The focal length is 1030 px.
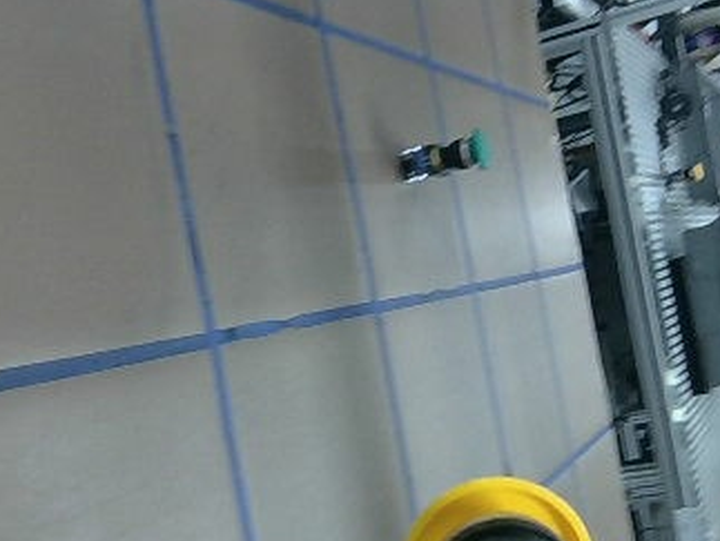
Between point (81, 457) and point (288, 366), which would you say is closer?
point (81, 457)

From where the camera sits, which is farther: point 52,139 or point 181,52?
point 181,52

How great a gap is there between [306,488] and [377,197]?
11.90 inches

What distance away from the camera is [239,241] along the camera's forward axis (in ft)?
2.326

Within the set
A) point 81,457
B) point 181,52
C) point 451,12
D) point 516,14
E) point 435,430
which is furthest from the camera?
point 516,14

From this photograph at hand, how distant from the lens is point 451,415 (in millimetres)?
975

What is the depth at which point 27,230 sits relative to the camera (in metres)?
0.538

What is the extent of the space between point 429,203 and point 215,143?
363 millimetres

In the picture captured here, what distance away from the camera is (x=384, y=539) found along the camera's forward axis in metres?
0.807

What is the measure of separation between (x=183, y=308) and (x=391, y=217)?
0.339 m

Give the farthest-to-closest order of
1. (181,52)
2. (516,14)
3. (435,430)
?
(516,14), (435,430), (181,52)

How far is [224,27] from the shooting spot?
748 millimetres

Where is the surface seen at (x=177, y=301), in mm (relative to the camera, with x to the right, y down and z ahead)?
(-109, 19, 635)

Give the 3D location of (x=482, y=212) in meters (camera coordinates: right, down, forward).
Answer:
(0.138, -0.065, 1.163)

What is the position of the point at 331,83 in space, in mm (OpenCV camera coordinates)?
(-24, -158, 887)

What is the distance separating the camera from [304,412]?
2.423 feet

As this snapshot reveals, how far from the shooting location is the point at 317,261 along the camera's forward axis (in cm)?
80.0

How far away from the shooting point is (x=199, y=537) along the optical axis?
0.605 meters

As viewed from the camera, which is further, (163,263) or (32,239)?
(163,263)

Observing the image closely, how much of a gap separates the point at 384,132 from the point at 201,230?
1.086 ft

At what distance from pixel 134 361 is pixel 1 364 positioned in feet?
0.315

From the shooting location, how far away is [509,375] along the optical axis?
114.6cm

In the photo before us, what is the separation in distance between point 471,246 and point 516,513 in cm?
92.6
